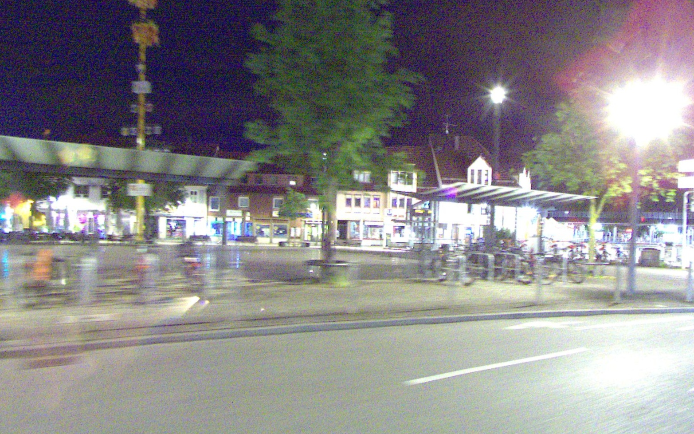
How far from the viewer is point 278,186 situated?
2026 inches

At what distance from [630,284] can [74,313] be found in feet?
43.4

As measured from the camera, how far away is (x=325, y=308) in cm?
756

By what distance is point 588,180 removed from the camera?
1562 centimetres

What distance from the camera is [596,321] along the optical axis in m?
7.54

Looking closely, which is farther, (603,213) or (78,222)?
(603,213)

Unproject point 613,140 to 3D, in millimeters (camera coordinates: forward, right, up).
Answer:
(16594, 10015, 2761)

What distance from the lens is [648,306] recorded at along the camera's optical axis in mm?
8882

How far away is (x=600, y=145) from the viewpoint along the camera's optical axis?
14.8 meters

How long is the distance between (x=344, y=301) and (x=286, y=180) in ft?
148

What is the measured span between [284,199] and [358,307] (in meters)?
34.4

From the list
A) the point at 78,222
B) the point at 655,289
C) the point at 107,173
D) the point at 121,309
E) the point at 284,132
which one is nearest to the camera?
the point at 121,309

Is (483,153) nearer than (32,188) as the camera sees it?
No

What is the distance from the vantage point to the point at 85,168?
27.4 feet

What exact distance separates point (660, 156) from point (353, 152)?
10.7 m

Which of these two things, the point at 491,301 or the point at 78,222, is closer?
the point at 491,301

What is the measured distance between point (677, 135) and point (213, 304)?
615 inches

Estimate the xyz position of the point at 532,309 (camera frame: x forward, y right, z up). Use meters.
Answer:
(8.14, 3.47, -1.68)

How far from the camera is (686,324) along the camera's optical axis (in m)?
7.47

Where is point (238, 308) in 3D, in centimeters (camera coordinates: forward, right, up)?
(752, -189, -152)

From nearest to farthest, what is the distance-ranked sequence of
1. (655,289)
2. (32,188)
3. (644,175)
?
(655,289) < (644,175) < (32,188)

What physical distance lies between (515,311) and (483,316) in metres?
0.72

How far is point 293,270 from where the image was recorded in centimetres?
1350
